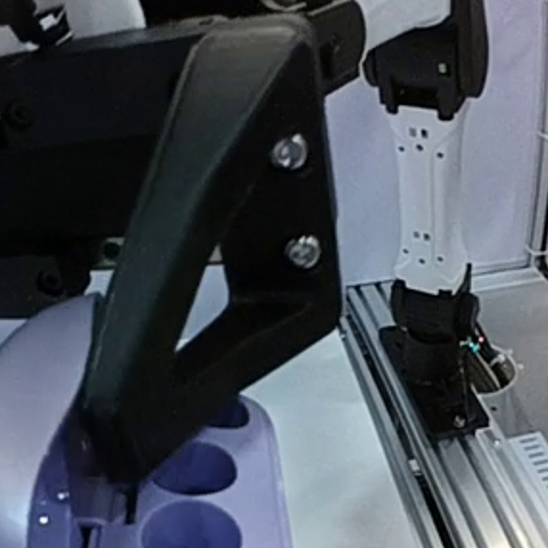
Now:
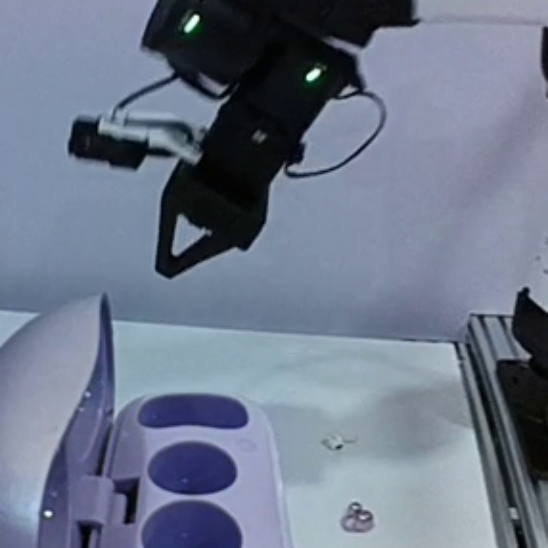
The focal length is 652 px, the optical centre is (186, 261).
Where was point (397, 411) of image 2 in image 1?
[287, 396]
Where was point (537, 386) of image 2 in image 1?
[421, 350]
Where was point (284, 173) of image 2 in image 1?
hidden
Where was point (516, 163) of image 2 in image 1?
[365, 134]
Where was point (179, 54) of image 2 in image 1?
moved
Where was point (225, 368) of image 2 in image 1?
hidden
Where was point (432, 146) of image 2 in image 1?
hidden
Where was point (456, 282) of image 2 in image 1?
hidden
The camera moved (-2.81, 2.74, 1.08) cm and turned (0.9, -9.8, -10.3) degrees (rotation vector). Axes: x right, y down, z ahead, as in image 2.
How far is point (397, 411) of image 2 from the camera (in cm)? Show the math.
In image 1: (287, 396)
Lens distortion: too large to triangulate
Depth ≈ 65.9 cm
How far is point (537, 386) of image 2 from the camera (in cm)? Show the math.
In image 1: (421, 350)
Lens distortion: too large to triangulate
Depth ≈ 59.3 cm
